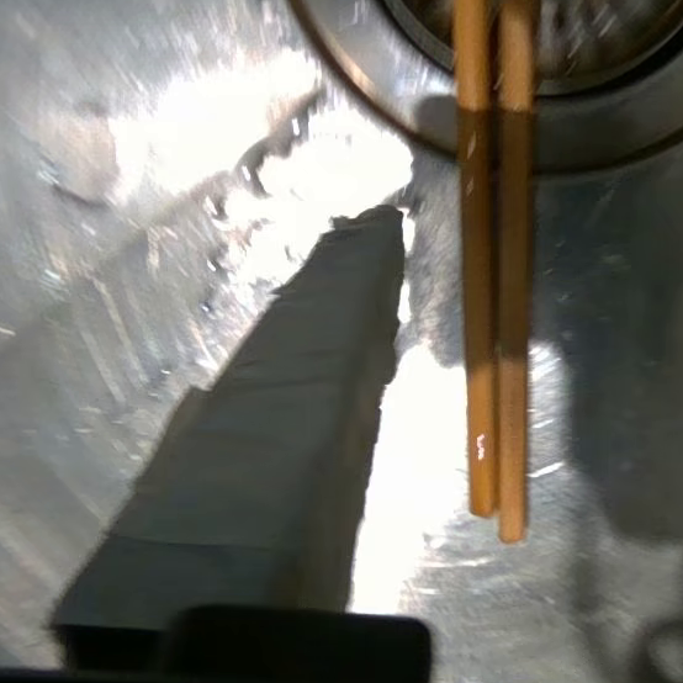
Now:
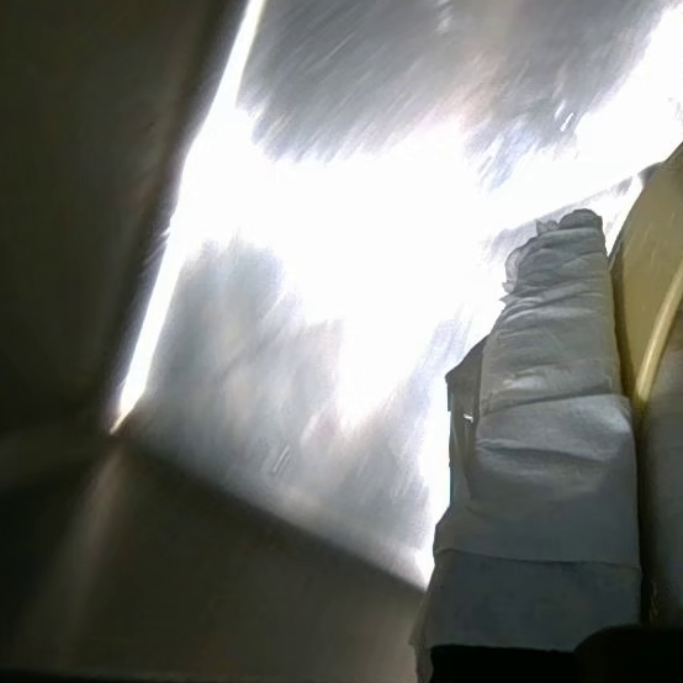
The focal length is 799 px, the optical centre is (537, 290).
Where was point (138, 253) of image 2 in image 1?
out of view
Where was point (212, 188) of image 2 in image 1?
out of view
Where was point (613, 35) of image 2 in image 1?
out of view
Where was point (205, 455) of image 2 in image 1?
out of view
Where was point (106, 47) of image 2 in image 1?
out of view
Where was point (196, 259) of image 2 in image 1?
out of view
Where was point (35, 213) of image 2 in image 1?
out of view
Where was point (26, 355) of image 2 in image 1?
out of view
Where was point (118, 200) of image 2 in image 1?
out of view
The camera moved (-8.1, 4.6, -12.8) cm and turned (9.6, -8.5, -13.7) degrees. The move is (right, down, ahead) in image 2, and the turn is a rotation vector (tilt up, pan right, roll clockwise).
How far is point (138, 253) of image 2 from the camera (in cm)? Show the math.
Same point in image 1: out of view, so can't triangulate
Depth by eye ≈ 35.3 cm
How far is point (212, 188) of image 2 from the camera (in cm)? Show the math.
Same point in image 1: out of view, so can't triangulate
Depth by eye ≈ 35.2 cm
